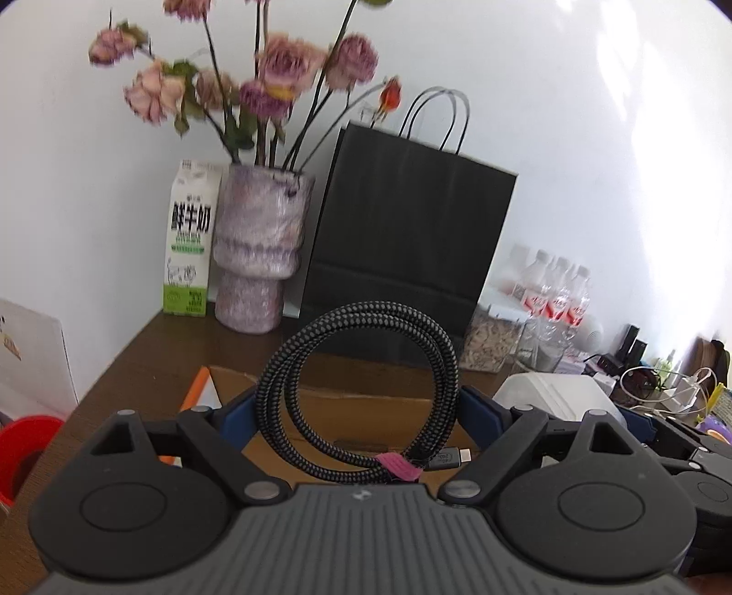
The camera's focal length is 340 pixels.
The point at (173, 224) nearer to the lens than the point at (618, 121)?
=> yep
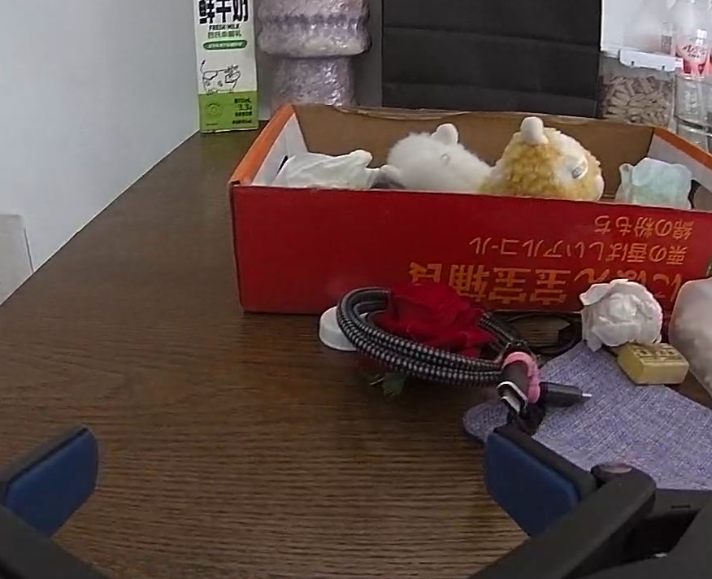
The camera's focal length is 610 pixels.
The point at (206, 395) nearer to the lens than the point at (45, 211)?
=> yep
